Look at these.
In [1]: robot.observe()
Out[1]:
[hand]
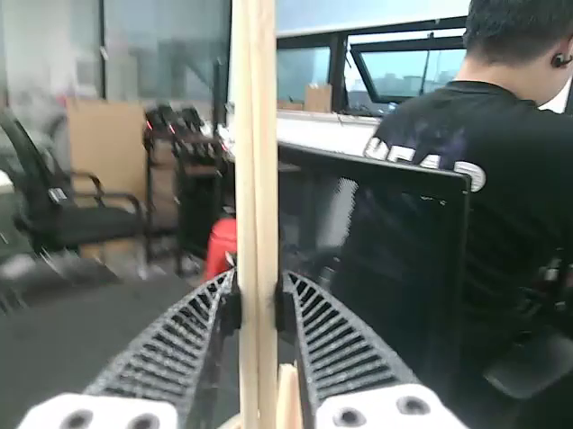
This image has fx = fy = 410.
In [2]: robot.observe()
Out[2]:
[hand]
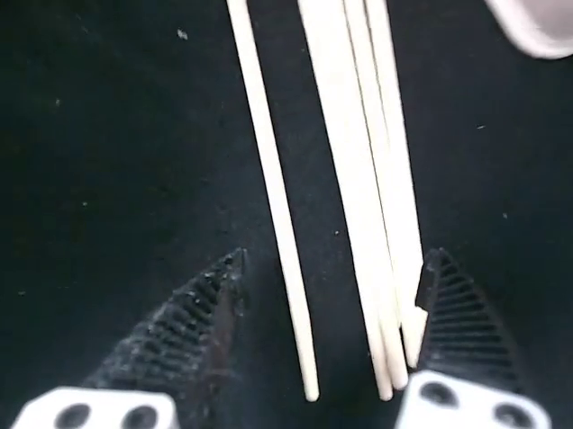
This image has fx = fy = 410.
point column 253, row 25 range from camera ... 13.7 centimetres
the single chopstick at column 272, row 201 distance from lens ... 13.9 centimetres
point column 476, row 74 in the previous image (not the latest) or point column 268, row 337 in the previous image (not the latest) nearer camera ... point column 268, row 337 in the previous image (not the latest)
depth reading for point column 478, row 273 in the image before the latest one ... 53.6 centimetres
